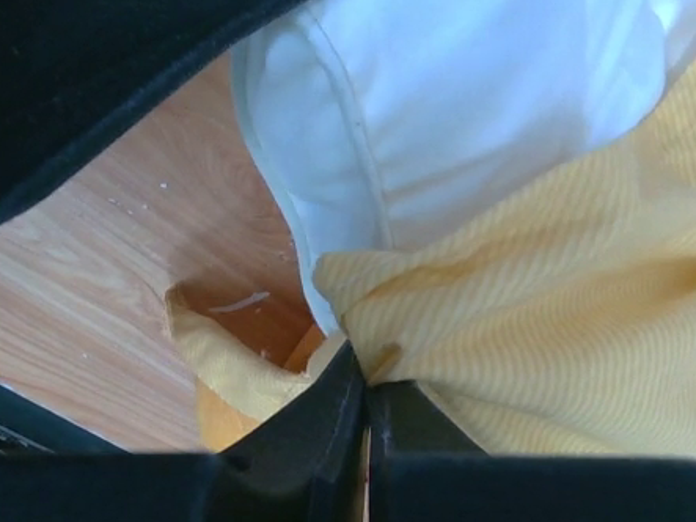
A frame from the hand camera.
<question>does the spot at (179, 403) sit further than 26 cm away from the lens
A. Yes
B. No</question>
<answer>A. Yes</answer>
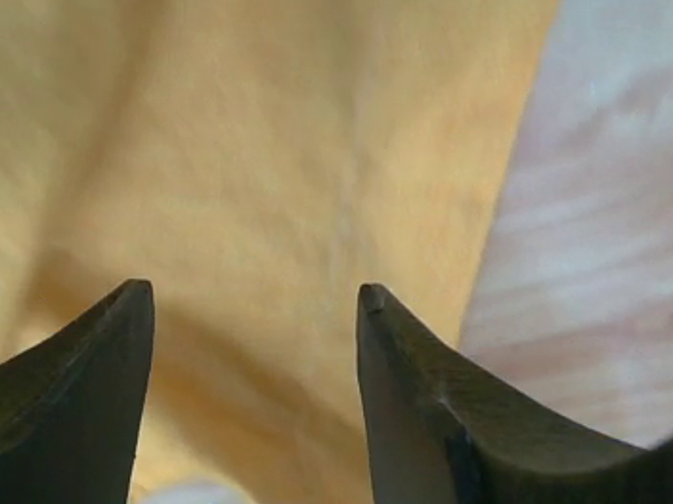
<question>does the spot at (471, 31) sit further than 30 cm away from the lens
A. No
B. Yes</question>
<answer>A. No</answer>
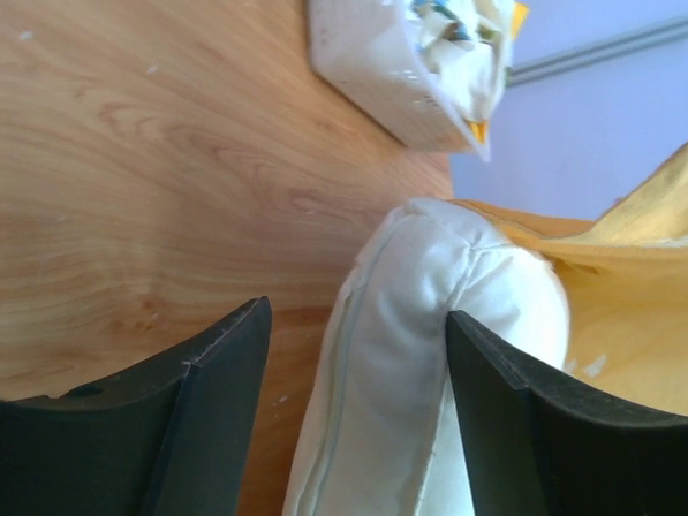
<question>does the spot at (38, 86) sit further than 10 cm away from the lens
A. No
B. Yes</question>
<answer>B. Yes</answer>
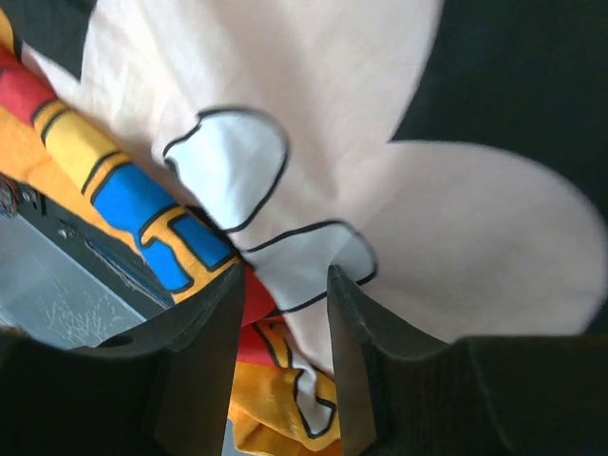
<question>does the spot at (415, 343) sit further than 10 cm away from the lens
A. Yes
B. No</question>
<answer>B. No</answer>
